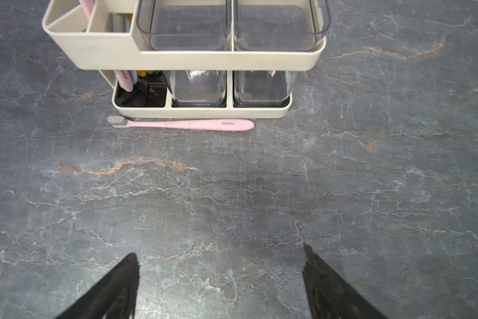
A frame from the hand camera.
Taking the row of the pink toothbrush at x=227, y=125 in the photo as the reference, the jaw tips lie below it.
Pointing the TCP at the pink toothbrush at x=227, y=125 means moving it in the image up.
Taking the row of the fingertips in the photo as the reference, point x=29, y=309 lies below it.
